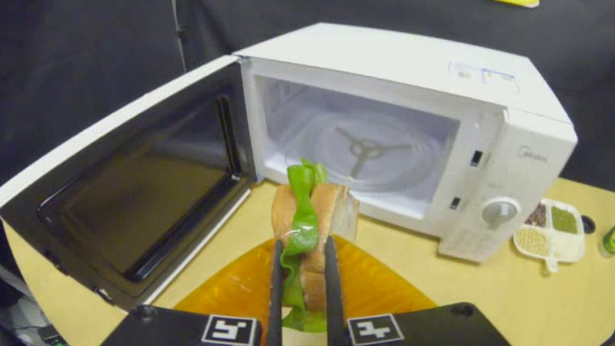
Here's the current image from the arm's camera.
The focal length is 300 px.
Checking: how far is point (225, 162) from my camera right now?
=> Around 41.2 cm.
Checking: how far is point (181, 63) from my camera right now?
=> Around 84.6 cm.
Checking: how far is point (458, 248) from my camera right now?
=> Around 33.2 cm.
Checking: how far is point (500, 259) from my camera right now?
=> Around 34.3 cm.
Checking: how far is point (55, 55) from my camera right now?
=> Around 61.0 cm.
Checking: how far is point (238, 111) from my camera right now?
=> Around 38.6 cm.
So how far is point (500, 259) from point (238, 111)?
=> Around 45.7 cm.
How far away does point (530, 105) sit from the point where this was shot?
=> Around 22.7 cm.
